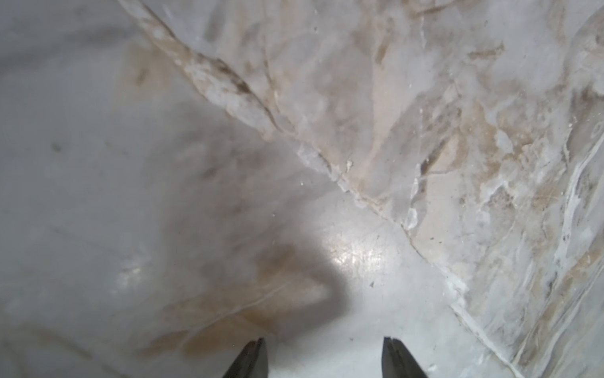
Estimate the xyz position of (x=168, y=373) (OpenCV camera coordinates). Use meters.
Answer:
(-0.044, 0.058, 0.093)

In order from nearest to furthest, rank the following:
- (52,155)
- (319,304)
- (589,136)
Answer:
(52,155) < (319,304) < (589,136)

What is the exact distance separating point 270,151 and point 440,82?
0.226ft

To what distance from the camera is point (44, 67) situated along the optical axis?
0.236ft

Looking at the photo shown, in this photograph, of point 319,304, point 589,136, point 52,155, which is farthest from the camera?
point 589,136

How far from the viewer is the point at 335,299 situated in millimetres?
104

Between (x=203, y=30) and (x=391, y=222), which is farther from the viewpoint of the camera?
(x=391, y=222)

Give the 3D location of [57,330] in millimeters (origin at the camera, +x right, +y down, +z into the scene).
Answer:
(-70, 38, 82)

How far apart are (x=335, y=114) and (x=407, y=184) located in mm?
39

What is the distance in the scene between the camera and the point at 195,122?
0.08 meters

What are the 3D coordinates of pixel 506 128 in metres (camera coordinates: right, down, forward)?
(0.090, -0.025, 0.110)

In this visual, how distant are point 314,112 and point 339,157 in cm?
1.7

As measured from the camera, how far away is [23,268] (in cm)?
7.8

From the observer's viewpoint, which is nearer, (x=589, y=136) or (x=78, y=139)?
(x=78, y=139)

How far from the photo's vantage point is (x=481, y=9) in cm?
9.8

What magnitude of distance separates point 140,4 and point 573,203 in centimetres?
20.2

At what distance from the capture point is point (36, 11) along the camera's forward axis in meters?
0.07

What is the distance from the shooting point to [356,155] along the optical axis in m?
0.10

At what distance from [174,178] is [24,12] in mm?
46

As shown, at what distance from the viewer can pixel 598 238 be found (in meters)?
0.14

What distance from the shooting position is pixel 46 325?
0.267 feet

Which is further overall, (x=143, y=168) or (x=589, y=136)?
(x=589, y=136)
